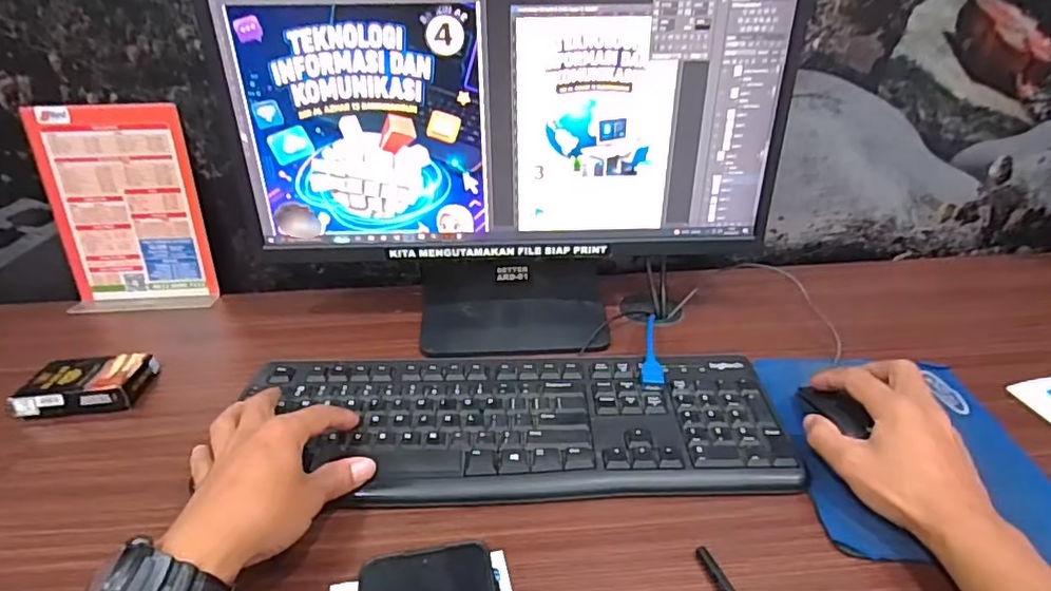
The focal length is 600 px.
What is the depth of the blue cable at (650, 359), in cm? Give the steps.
Opposite edges: (652, 314), (652, 385)
Actual size ~ 6.4 cm
Apparent size = 385 - 314 = 71 px
Depth = focal length * actual size / apparent size = 600 * 6.4 / 71 = 54.1 cm
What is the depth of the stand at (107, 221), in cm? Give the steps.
Opposite edges: (96, 104), (144, 310)
Actual size ~ 22.4 cm
Apparent size = sqrt((144 - 96)**2 + (310 - 104)**2) = 212 px
Depth = focal length * actual size / apparent size = 600 * 22.4 / 212 = 63.4 cm
